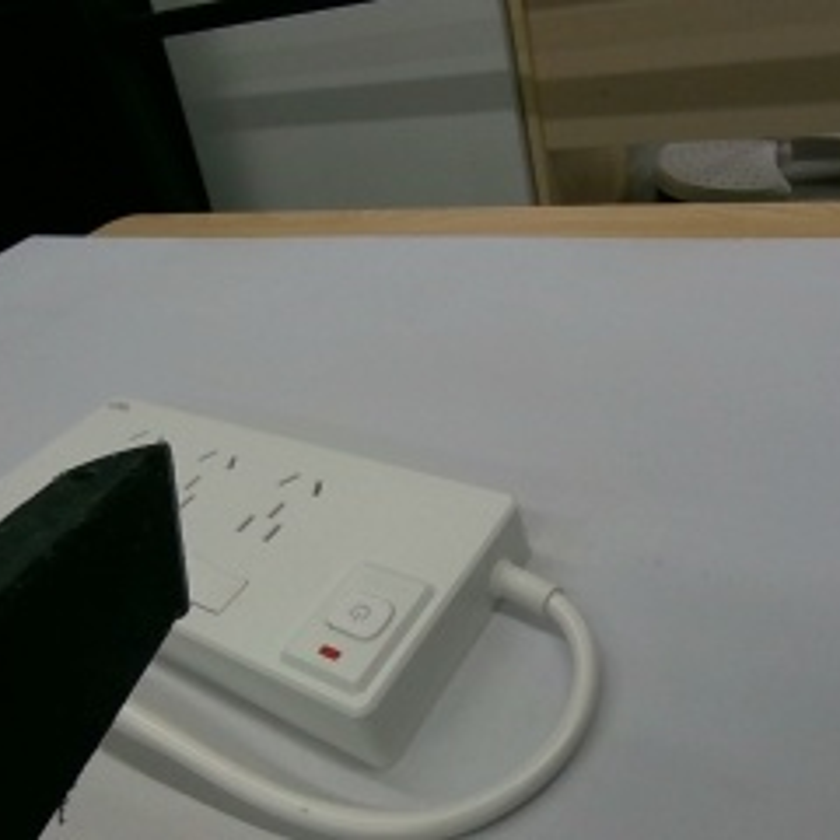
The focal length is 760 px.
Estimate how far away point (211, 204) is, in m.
1.856
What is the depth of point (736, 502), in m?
0.254
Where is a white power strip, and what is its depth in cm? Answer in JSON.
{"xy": [344, 551], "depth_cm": 23.6}
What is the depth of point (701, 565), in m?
0.237
